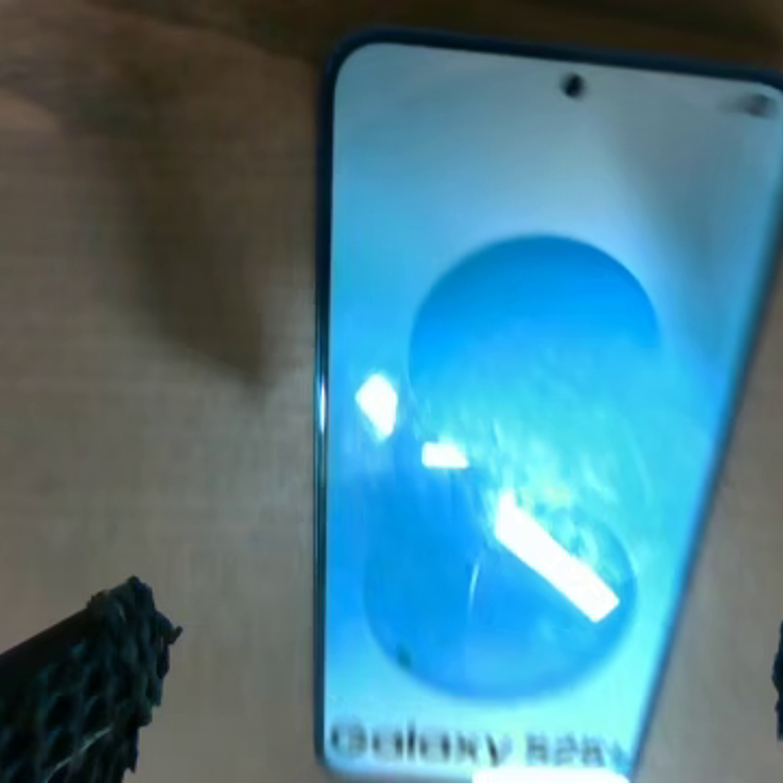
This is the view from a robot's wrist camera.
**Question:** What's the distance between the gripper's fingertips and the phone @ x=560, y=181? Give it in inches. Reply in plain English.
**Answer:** The straight-line distance between the gripper tips and the phone @ x=560, y=181 is 2.8 in.

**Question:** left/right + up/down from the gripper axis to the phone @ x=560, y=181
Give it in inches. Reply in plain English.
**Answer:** The alignment correction needed for the phone @ x=560, y=181 in the gripper's own frame is 0.6 in to the right and 2.1 in up.

